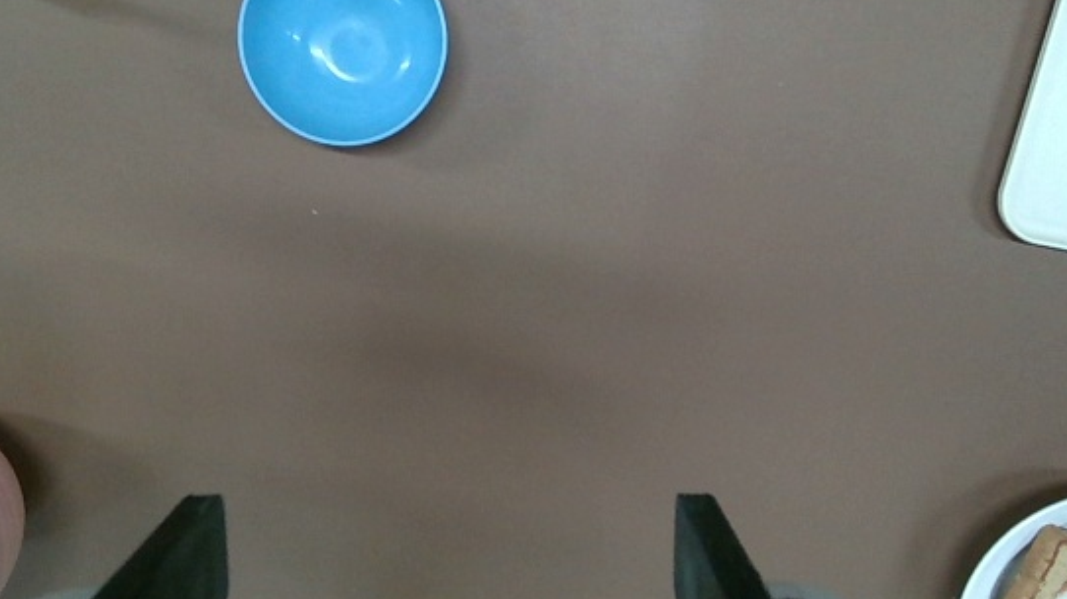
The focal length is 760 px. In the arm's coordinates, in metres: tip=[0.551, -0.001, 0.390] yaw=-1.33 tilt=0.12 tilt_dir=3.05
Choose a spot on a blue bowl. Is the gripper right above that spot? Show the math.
Blue bowl: at (340, 26)
Where the gripper would land: (507, 202)
Error right in the image ≈ -0.111 m
Error up in the image ≈ 0.124 m
Image right, in the arm's axes = (cos(yaw), sin(yaw)) = (cos(-1.33), sin(-1.33)) = (0.238, -0.971)
Image up, in the arm's axes = (-sin(yaw), cos(yaw)) = (0.971, 0.238)
Move = error right × image right + error up × image up = -0.111 × (0.238, -0.971) + 0.124 × (0.971, 0.238) = (0.094, 0.137) m
Target = tip + move = (0.551, -0.001) + (0.094, 0.137) = (0.645, 0.136) m
Distance to move = √(0.094² + 0.137²) = 0.166 m
Lined up (within 0.02 m)? 0.166 ≥ 0.02, so no
